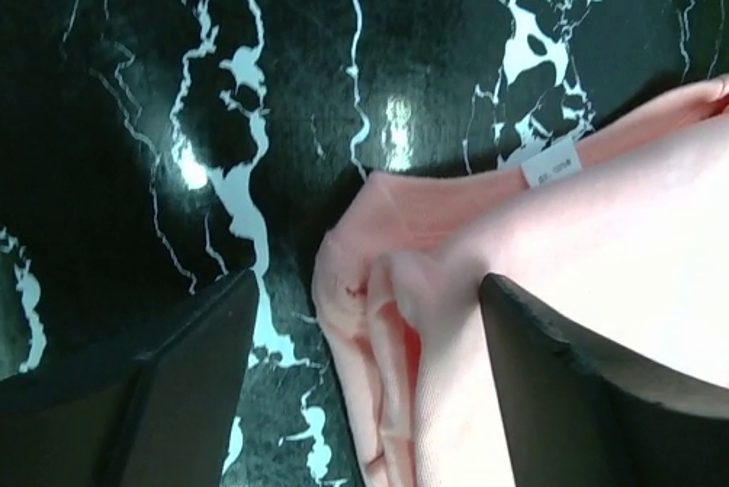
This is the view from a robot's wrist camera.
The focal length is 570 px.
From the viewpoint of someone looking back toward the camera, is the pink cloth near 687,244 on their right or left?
Left
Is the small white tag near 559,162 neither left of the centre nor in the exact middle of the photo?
Yes
